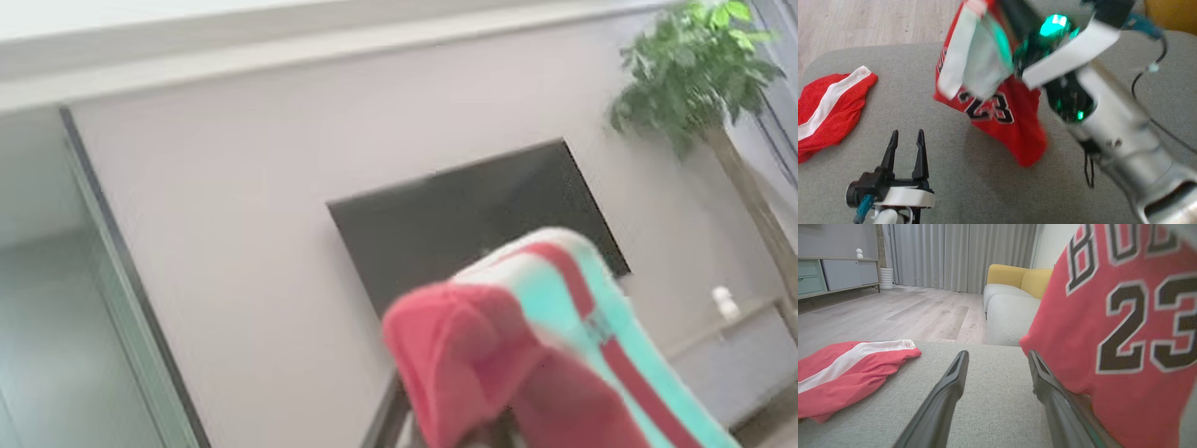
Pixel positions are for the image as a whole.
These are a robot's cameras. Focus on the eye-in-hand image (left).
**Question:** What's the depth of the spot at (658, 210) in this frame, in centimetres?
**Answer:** 312.4

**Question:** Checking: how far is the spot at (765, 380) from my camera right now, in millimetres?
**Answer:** 2482

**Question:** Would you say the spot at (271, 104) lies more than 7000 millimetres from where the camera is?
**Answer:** No

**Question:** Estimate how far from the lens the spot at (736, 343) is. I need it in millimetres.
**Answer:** 2496

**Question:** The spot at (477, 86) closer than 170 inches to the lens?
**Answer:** Yes

